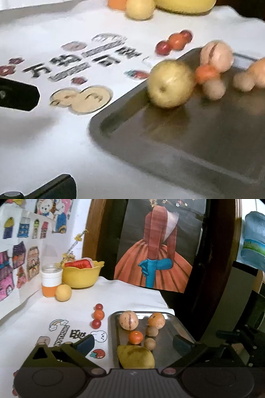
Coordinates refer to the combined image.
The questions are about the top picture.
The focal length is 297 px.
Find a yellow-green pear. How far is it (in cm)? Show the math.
Position in the image: (170, 83)
Endpoints: (146, 88), (194, 79)
Size in pixels = sqrt((194 - 146)**2 + (88 - 79)**2) = 49 px
Real size ~ 5.2 cm
Depth = focal length * real size / size in pixels = 297 * 5.2 / 49 = 31.5 cm
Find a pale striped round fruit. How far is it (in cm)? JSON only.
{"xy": [217, 56], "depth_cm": 41.1}
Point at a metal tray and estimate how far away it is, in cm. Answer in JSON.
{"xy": [208, 146], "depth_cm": 28.4}
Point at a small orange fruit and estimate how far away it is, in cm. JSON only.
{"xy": [206, 73], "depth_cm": 37.7}
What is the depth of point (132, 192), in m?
0.223
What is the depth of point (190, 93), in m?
0.315
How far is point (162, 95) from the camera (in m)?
0.306
